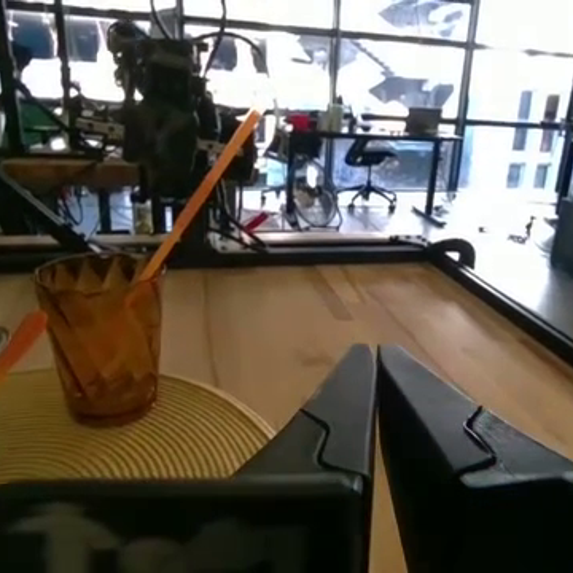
Query: Measure the cup seen at column 104, row 328 for me, longest side. Report lengths in m.
Result: roughly 0.127 m
